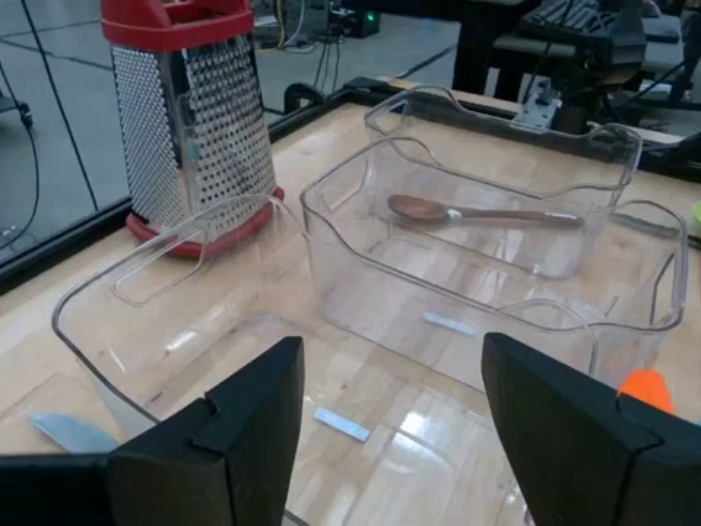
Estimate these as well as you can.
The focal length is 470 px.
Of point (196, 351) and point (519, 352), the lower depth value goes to point (519, 352).
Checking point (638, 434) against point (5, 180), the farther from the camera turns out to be point (5, 180).
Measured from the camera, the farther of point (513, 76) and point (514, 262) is point (513, 76).
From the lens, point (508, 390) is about 9 centimetres away.
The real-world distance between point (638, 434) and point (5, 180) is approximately 297 centimetres.
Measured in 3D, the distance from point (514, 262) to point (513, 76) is 76 centimetres.
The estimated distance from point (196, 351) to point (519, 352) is 32 centimetres.
